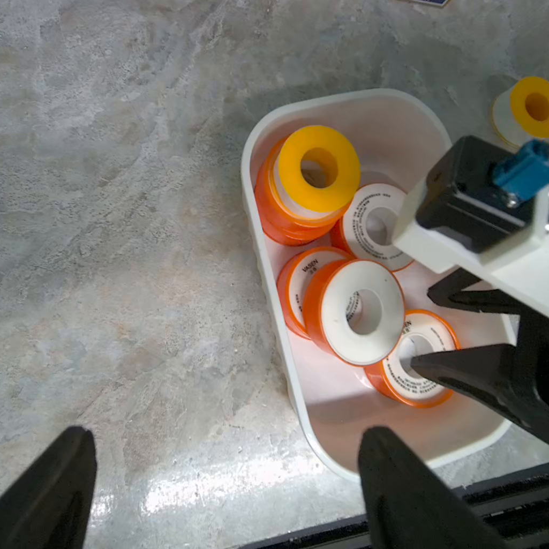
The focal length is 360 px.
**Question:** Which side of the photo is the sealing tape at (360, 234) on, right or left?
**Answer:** Right.

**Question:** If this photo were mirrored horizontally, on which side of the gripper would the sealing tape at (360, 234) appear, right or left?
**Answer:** Left.

